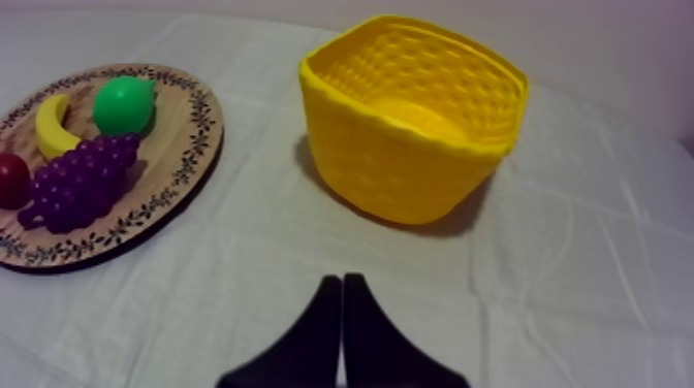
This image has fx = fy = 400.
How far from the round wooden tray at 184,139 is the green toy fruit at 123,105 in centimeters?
7.2 cm.
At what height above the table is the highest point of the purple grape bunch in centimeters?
5.0 cm.
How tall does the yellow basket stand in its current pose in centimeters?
10.8 cm.
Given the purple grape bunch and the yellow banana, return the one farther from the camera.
The yellow banana.
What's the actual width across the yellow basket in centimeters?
15.9 cm.
